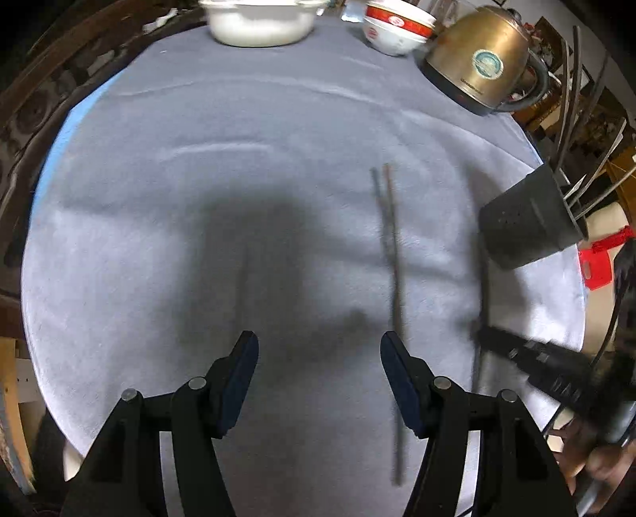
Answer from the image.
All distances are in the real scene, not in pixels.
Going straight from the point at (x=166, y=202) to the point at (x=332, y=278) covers 0.129 m.
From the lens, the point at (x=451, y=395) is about 0.065 m away.
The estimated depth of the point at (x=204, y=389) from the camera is 0.069 m.
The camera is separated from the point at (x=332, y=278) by 0.156 m.
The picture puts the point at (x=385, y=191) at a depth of 0.184 m.
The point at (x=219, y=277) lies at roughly 0.141 m from the camera.
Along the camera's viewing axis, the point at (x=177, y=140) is 0.158 m out.
